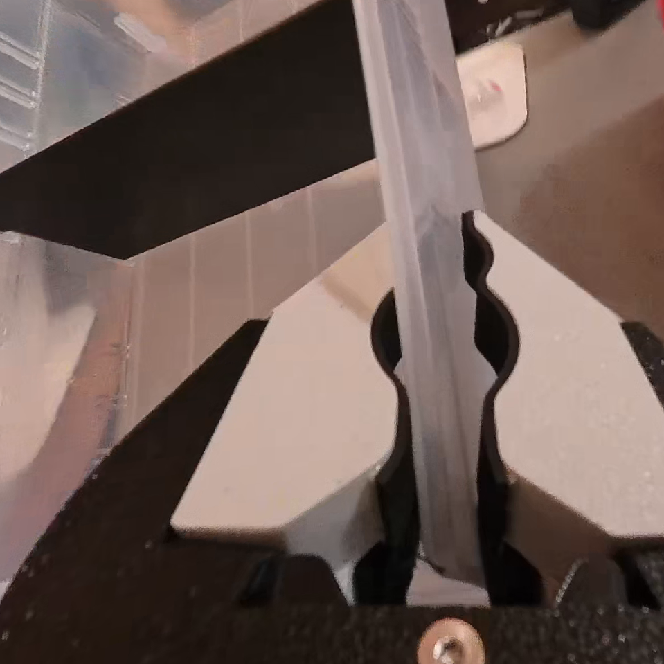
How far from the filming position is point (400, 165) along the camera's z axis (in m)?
0.10

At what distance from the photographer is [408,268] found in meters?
0.10

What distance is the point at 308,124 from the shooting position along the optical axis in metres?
0.20

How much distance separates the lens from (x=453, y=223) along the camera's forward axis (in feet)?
0.45

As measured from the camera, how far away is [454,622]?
0.178 feet

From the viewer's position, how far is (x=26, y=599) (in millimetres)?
69

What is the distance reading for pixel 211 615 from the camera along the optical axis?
0.207 feet

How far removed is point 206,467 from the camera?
7.8 cm

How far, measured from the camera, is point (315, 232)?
0.23m
